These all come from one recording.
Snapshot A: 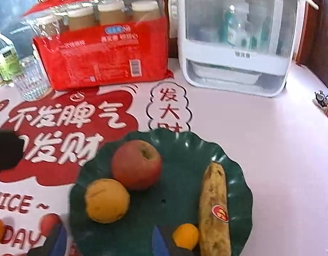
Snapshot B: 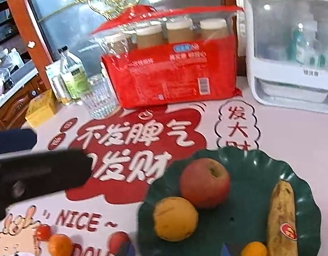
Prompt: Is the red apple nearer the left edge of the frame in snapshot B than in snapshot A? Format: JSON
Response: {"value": "no"}

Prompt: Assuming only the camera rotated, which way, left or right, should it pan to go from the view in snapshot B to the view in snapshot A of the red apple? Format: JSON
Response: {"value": "right"}

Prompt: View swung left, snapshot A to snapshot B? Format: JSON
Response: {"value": "yes"}

